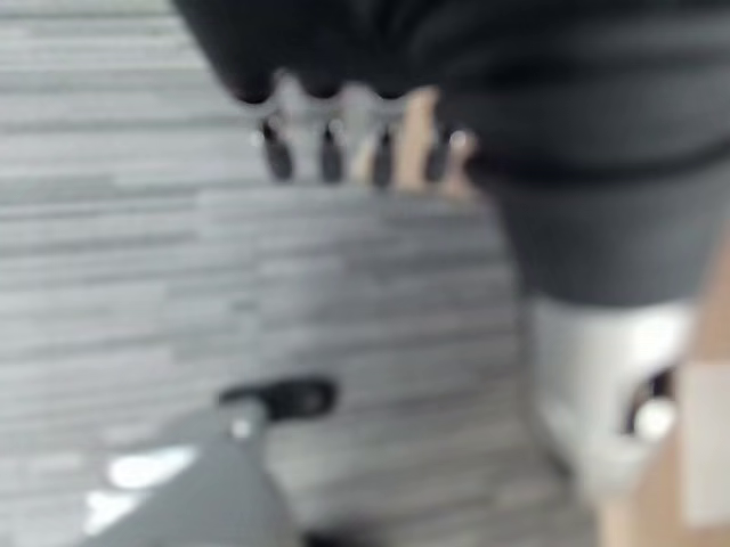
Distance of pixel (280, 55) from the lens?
I'd estimate 8.7 centimeters.

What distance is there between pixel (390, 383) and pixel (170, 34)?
Looks like 61.4 centimeters.

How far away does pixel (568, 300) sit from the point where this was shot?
About 12.9 centimeters.

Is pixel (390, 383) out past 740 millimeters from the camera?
No

